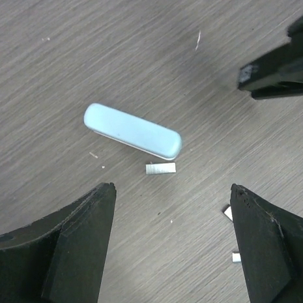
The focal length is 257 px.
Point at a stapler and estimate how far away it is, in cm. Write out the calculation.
Location: (131, 131)
Endpoints: (85, 112), (180, 149)
Size in the image = sqrt((180 - 85)^2 + (149 - 112)^2) = 102 px
Real size: about 10.5 cm
Distance = focal length * real size / size in the image = 257 * 10.5 / 102 = 26.5 cm
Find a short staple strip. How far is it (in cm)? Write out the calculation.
Location: (162, 168)
Endpoints: (146, 169), (175, 167)
Size in the image = sqrt((175 - 146)^2 + (169 - 167)^2) = 29 px
Real size: about 3.4 cm
Distance = focal length * real size / size in the image = 257 * 3.4 / 29 = 30.1 cm
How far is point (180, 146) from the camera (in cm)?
25.5
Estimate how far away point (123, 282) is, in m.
0.294
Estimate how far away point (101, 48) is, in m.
0.299
